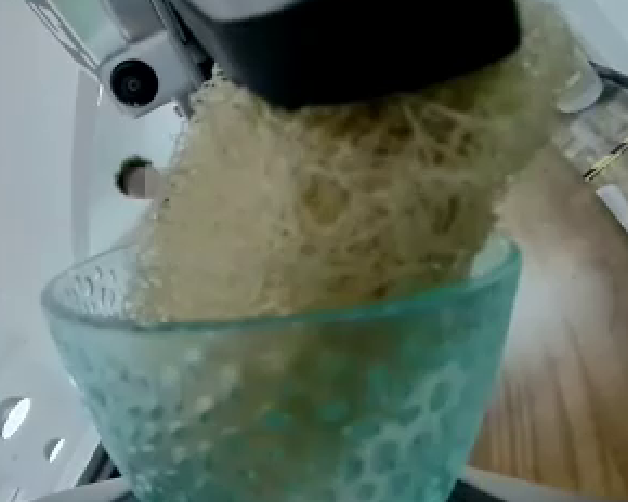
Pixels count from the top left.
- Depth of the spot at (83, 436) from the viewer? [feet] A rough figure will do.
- 13 feet
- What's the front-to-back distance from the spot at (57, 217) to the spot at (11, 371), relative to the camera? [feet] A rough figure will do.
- 3 feet
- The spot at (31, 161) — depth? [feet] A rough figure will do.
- 6 feet
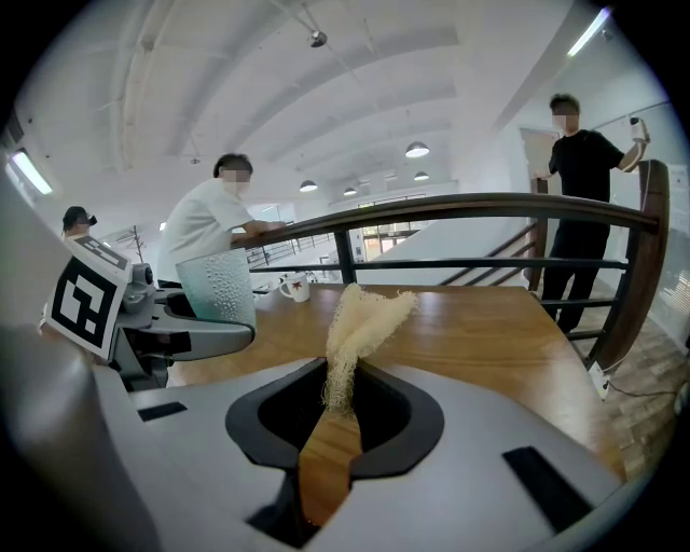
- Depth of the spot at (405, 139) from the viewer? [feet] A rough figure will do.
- 10 feet
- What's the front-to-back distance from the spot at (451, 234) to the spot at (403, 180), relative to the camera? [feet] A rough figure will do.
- 10 feet
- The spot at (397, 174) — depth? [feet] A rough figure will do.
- 14 feet
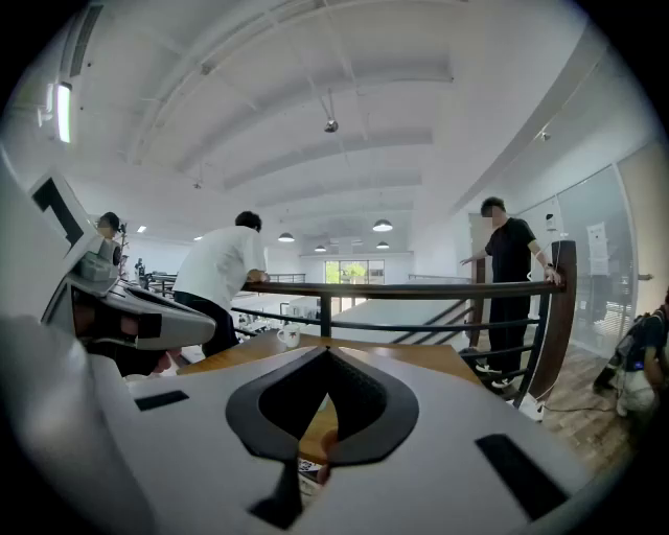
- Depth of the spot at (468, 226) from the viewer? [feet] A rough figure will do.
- 8 feet
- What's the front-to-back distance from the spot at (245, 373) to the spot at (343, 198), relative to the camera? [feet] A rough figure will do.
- 13 feet
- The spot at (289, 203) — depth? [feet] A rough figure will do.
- 13 feet
